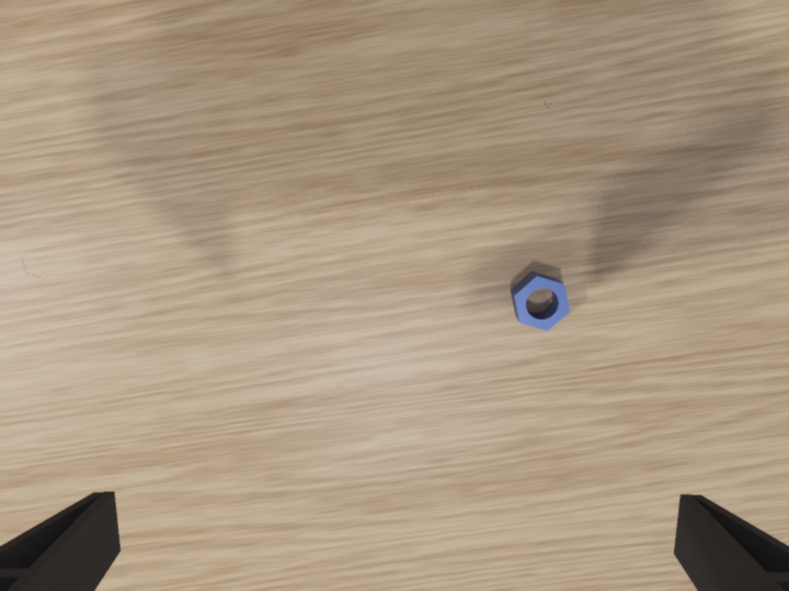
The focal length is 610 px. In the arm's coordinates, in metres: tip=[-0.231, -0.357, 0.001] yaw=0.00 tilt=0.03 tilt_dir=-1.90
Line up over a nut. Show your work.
Nut: at (544, 316)
Spot straight below the gripper: (400, 364)
Error right in the picture ≈ 0.037 m
Error up in the picture ≈ 0.015 m
Picture right, in the arm's axes = (cos(yaw), sin(yaw)) = (cos(0.00), sin(0.00)) = (1.000, 0.000)
Picture up, in the arm's axes = (-sin(yaw), cos(yaw)) = (0.000, 1.000)
Move = error right × picture right + error up × picture up = 0.037 × (1.000, 0.000) + 0.015 × (0.000, 1.000) = (0.037, 0.015) m
Target = tip + move = (-0.231, -0.357) + (0.037, 0.015) = (-0.194, -0.342) m
Distance to move = √(0.037² + 0.015²) = 0.040 m
Lined up already (within 0.02 m)? 0.040 ≥ 0.02, so no
